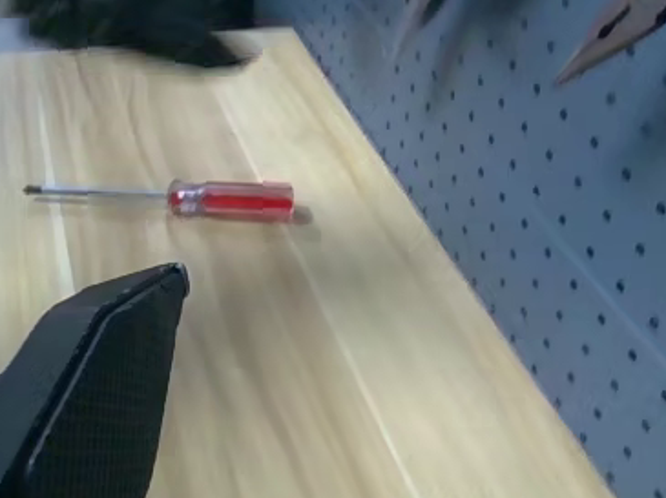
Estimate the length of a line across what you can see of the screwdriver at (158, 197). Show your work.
Real size ≈ 17.7 cm
Opposite edges: (24, 193), (292, 202)
Apparent size = √((292 − 24)² + (202 − 193)²) = 268 px
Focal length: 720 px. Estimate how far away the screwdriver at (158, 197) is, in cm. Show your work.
Distance from the camera = focal length × real size / apparent size = 720 × 17.7 / 268 = 47.6 cm
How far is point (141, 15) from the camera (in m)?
0.319
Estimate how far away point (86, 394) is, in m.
0.072
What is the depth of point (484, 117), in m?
0.408
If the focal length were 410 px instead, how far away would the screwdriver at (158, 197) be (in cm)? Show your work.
Distance from the camera = focal length × real size / apparent size = 410 × 17.7 / 268 = 27.1 cm
